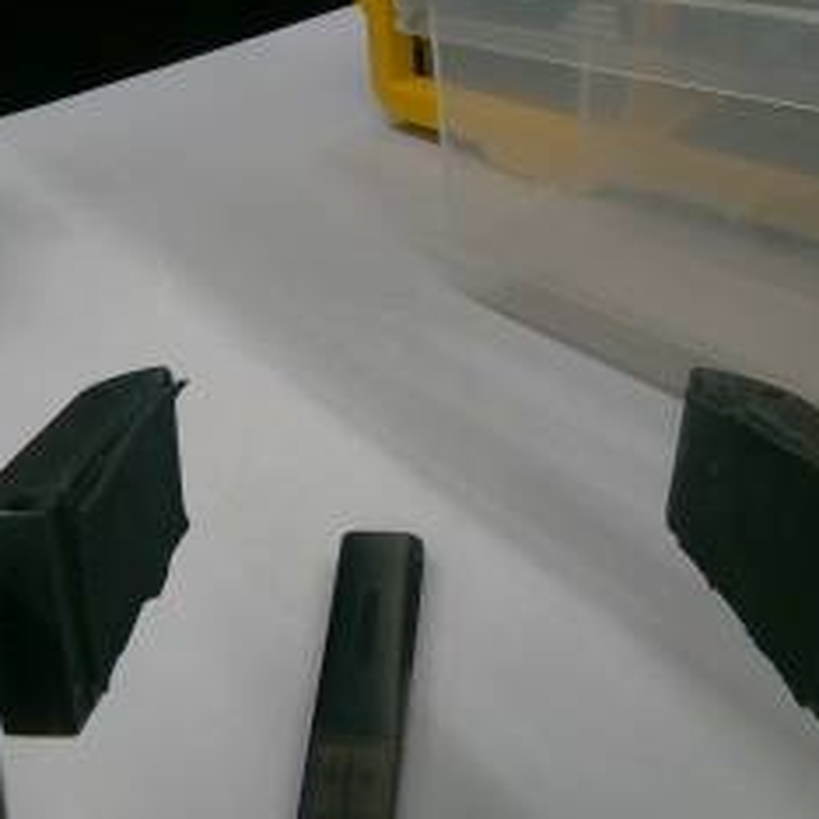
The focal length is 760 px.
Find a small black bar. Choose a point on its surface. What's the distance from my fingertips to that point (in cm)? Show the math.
Where the fingertips would meet: at (426, 443), depth ≈ 11.2 cm
Small black bar: at (365, 677), depth ≈ 14.0 cm
Forward = object depth - fingertip depth = 14.0 - 11.2 = 2.8 cm
Right of the fingertips ≈ -0.9 cm
Down from the fingertips ≈ 4.5 cm
Straight-line distance = √(forward² + right² + down²) = √(2.8² + (-0.9)² + 4.5²) = 5.4 cm
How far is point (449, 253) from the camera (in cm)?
27.4
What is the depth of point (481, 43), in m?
0.165
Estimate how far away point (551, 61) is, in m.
0.154
